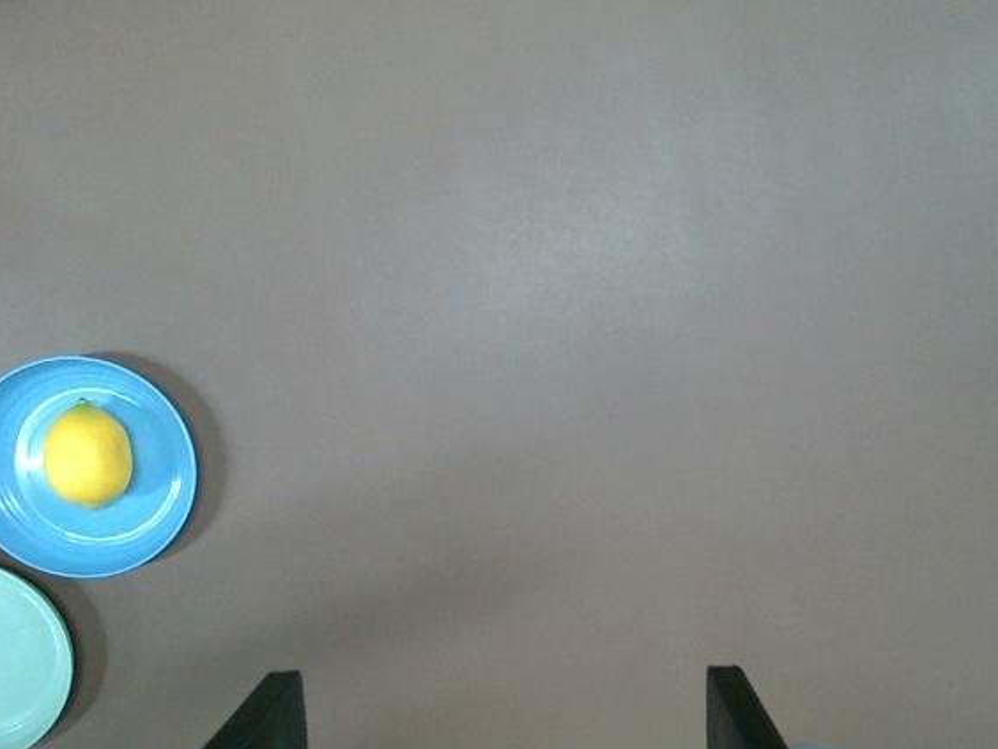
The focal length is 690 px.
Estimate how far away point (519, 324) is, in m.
0.632
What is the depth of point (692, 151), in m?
0.624
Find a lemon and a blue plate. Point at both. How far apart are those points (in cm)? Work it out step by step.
Lemon: pixel (85, 455), depth ≈ 55.8 cm
Blue plate: pixel (62, 539), depth ≈ 61.4 cm
Gap across the image ≈ 9.8 cm
Depth gap = 61.4 − 55.8 = 5.6 cm
Straight-line distance = √(gap across the image² + depth gap²) = √(9.8² + 5.6²) = 11.3 cm
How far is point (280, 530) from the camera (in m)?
0.640
